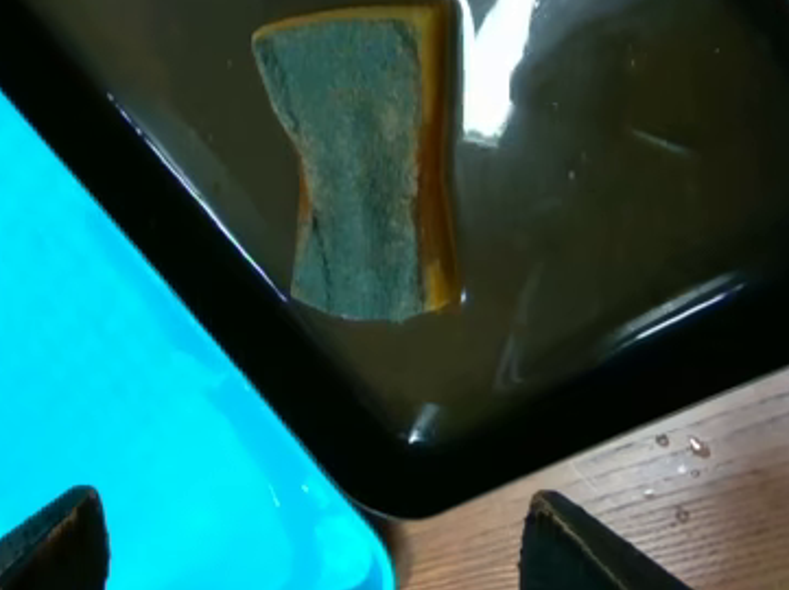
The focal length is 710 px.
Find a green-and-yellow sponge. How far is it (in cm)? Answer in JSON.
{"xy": [363, 154], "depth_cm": 21.1}
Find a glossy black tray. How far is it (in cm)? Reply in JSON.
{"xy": [755, 138], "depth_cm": 18.7}
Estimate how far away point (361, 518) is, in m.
0.29
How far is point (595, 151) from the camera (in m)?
0.20
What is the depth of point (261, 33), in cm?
20.9
